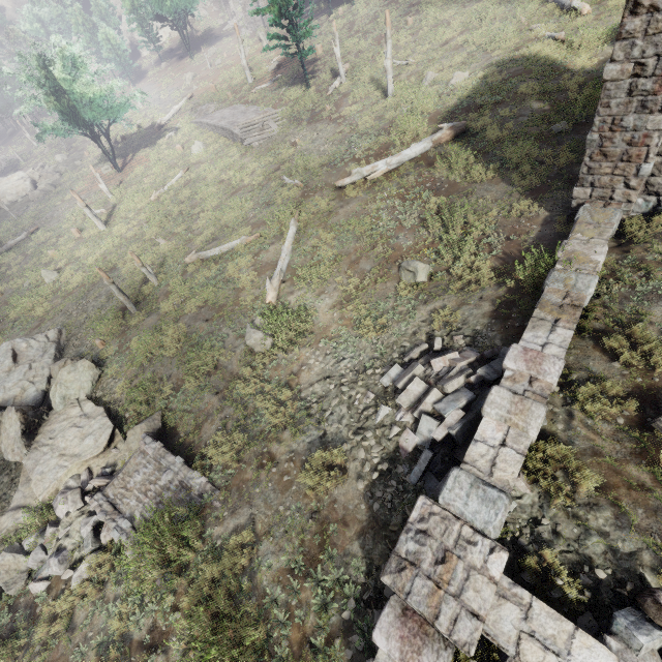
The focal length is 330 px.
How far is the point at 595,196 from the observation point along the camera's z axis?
8453 millimetres

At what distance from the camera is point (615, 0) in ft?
50.9

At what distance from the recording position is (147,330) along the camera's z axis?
13477mm

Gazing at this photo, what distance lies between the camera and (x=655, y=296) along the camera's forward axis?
22.2ft

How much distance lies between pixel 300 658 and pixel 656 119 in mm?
12049

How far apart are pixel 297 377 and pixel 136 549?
5275 mm

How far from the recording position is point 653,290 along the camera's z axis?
6793 millimetres

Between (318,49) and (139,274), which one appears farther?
(318,49)

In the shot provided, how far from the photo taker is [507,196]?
427 inches

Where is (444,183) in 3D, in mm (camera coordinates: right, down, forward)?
(4181, -5441, 12219)

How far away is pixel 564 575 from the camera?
4.54m

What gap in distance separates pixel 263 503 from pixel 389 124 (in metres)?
16.8

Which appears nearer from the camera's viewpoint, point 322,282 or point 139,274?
point 322,282

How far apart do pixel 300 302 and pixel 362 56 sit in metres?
24.0

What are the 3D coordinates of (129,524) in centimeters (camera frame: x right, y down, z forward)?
(-472, 455, 776)

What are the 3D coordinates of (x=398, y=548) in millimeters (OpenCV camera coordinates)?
(978, 3143, 4777)

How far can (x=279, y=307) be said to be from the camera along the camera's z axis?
10.6 metres

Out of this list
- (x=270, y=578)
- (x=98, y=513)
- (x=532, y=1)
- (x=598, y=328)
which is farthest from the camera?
(x=532, y=1)

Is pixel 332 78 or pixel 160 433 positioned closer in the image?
pixel 160 433

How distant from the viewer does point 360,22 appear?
29812 mm

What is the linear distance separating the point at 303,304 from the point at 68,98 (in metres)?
32.0

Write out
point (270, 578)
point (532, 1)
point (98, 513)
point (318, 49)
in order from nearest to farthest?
point (270, 578), point (98, 513), point (532, 1), point (318, 49)

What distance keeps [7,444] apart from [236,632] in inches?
420
